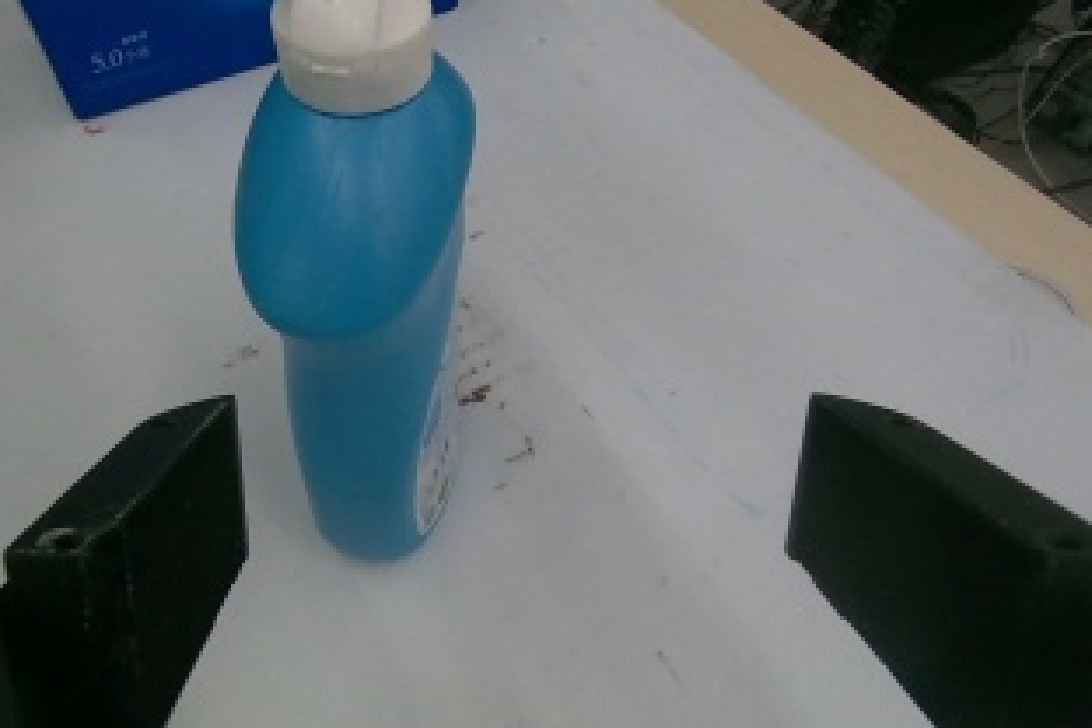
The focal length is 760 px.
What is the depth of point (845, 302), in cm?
35.3
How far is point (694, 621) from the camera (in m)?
0.272
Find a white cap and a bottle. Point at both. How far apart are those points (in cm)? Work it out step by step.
White cap: at (351, 22), depth ≈ 14.8 cm
Bottle: at (358, 152), depth ≈ 15.6 cm
Offset across the image ≈ 2.3 cm
Depth offset = 15.6 - 14.8 = 0.8 cm
Straight-line distance = √(offset across the image² + depth offset²) = √(2.3² + 0.8²) = 2.4 cm
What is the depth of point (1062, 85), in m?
1.361
